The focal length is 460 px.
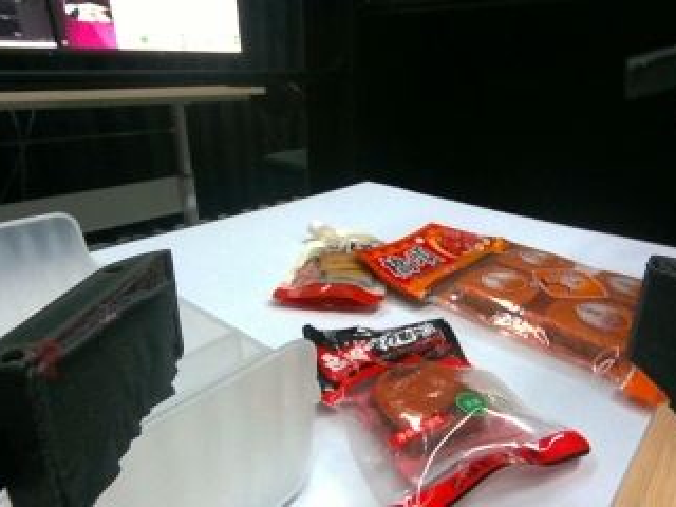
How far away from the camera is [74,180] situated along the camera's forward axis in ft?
5.914

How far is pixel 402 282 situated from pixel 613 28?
3.196ft

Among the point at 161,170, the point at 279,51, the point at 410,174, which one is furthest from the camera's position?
the point at 279,51

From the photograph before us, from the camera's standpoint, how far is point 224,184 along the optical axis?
8.393 feet

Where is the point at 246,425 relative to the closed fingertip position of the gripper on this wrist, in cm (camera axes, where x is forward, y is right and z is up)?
(5.2, -4.8, -5.4)

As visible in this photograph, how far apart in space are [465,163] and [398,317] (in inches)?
42.42

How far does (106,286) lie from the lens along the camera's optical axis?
74 millimetres

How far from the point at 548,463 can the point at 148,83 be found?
126.7 cm

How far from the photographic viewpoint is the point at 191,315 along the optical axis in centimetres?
27.8

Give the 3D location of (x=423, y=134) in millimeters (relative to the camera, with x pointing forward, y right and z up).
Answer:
(1438, 272, 377)

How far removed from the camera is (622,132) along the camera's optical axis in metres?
0.998

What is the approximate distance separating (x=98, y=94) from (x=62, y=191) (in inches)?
32.57

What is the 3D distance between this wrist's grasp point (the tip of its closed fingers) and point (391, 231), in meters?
0.451

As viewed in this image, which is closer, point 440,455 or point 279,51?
point 440,455

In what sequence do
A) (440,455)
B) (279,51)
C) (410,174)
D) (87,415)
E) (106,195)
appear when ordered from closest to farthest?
(87,415) → (440,455) → (410,174) → (106,195) → (279,51)

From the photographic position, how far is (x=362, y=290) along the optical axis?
1.239 ft

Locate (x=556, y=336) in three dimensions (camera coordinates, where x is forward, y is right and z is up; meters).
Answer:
(0.313, 0.153, -0.059)

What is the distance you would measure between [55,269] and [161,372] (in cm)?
28.1

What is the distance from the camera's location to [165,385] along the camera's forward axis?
0.275 ft

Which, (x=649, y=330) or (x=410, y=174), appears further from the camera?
(x=410, y=174)

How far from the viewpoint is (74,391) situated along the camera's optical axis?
0.197 ft

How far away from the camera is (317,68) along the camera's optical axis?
62.22 inches

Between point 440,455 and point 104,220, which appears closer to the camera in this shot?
point 440,455

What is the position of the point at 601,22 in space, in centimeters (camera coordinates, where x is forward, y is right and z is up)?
(100.8, 59.9, 52.7)

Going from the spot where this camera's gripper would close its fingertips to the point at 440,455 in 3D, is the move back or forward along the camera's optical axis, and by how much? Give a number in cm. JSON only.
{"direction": "forward", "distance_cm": 10.2}

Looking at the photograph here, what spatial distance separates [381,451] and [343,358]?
7.9 cm

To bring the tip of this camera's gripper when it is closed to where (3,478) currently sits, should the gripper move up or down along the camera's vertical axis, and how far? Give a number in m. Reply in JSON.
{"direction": "down", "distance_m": 0.019}
